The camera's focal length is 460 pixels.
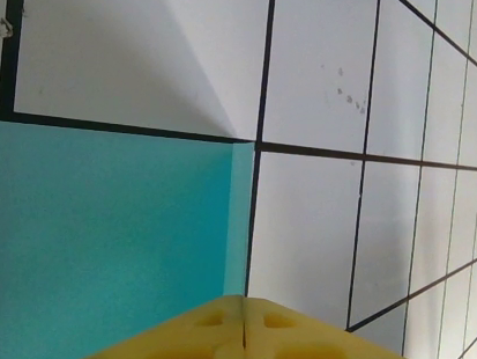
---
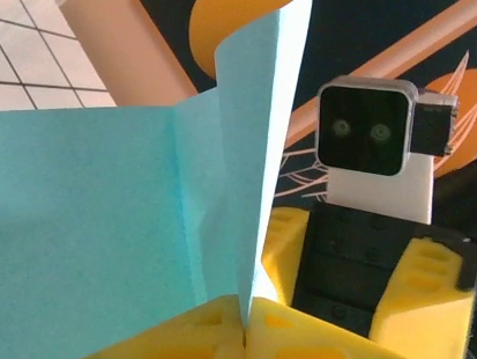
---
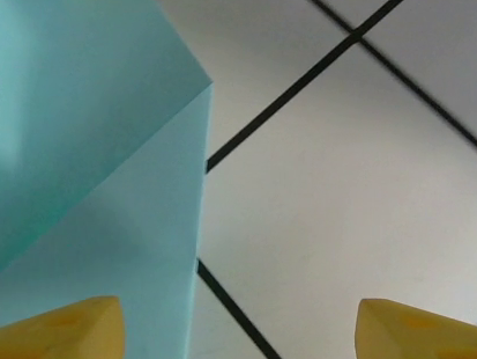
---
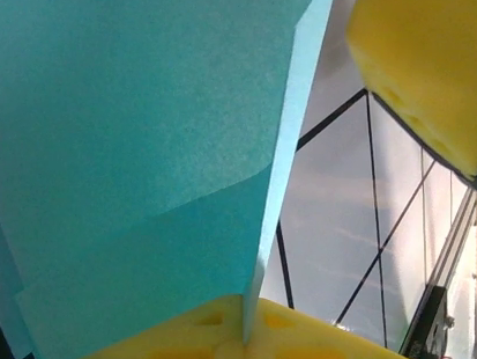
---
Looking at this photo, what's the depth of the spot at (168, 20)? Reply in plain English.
The spot at (168, 20) appears at a camera distance of 10.4cm.

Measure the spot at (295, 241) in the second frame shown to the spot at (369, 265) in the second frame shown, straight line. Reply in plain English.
As the crow flies, the spot at (295, 241) in the second frame shown to the spot at (369, 265) in the second frame shown is 4.5cm.

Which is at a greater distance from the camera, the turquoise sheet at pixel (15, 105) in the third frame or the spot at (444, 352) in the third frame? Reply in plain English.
Of the turquoise sheet at pixel (15, 105) in the third frame and the spot at (444, 352) in the third frame, the one sitting further away is the turquoise sheet at pixel (15, 105) in the third frame.

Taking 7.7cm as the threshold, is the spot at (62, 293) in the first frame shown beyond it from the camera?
Yes

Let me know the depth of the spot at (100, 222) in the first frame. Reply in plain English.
The camera's distance to the spot at (100, 222) in the first frame comes out to 12.9cm.

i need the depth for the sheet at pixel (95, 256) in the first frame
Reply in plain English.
The sheet at pixel (95, 256) in the first frame is at a depth of 13.0cm.

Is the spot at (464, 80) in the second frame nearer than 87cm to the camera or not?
Yes

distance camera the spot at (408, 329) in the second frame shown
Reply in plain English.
In camera coordinates, the spot at (408, 329) in the second frame shown has a depth of 14.1cm.

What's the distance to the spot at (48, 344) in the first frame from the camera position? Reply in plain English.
Looking through the camera, the spot at (48, 344) in the first frame is about 12.2cm away.

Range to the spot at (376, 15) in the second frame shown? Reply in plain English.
In camera coordinates, the spot at (376, 15) in the second frame shown has a depth of 65.9cm.

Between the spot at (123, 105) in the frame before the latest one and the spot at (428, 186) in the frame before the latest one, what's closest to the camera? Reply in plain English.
Of the spot at (123, 105) in the frame before the latest one and the spot at (428, 186) in the frame before the latest one, the shallower in depth is the spot at (123, 105) in the frame before the latest one.

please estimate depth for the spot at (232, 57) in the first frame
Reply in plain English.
Relative to the camera, the spot at (232, 57) in the first frame sits at a depth of 16.5cm.

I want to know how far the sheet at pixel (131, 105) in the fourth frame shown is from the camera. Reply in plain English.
The distance between the lens and the sheet at pixel (131, 105) in the fourth frame shown is 10.1cm.

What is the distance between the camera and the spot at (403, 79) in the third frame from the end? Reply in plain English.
The spot at (403, 79) in the third frame from the end has a depth from the camera of 66.0cm.

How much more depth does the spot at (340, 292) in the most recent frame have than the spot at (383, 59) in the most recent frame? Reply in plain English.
The spot at (340, 292) in the most recent frame is more remote from the camera than the spot at (383, 59) in the most recent frame by 10.9cm.

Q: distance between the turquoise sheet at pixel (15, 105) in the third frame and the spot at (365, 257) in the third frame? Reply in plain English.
From the turquoise sheet at pixel (15, 105) in the third frame to the spot at (365, 257) in the third frame it is 12.1cm.

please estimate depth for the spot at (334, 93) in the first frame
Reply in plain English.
The spot at (334, 93) in the first frame lies at roughly 22.5cm from the camera.

